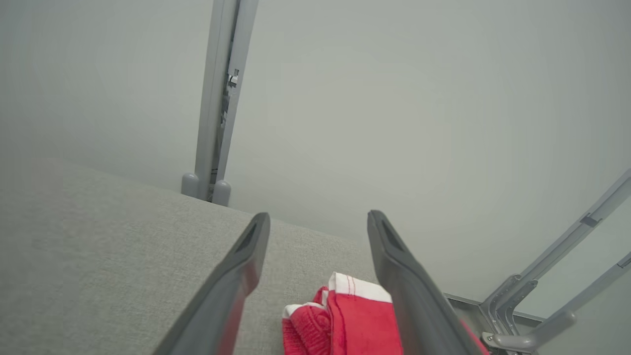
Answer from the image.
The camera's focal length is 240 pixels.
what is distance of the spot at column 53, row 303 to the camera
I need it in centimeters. 16.1 cm
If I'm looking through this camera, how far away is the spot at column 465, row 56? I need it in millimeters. 461 mm
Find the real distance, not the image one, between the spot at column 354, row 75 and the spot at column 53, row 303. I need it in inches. 20.7 in
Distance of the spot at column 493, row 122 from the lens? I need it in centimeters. 51.8 cm
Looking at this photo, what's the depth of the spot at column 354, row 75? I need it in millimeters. 488 mm
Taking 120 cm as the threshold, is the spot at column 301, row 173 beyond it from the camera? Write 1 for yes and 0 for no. 0
